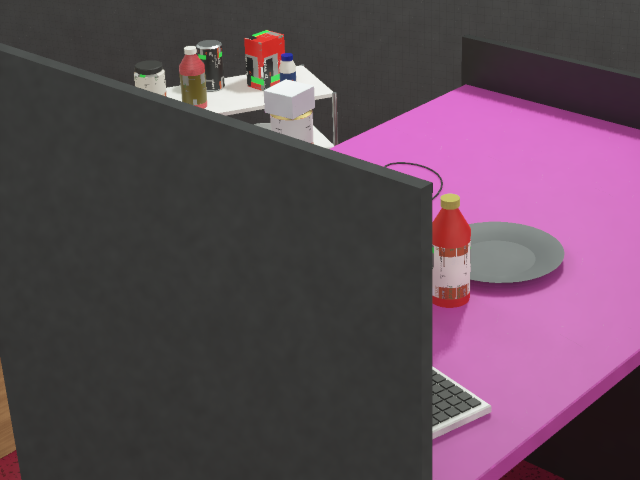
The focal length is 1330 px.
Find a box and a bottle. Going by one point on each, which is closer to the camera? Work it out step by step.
Box: pixel (289, 99), depth ≈ 225.9 cm
Bottle: pixel (451, 255), depth ≈ 204.7 cm
Comparison: 204.7 < 225.9
Closer: bottle
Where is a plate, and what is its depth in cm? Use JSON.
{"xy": [512, 252], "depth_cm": 223.9}
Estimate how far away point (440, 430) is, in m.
1.78
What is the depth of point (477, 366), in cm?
193.6
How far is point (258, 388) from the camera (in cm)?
173.6
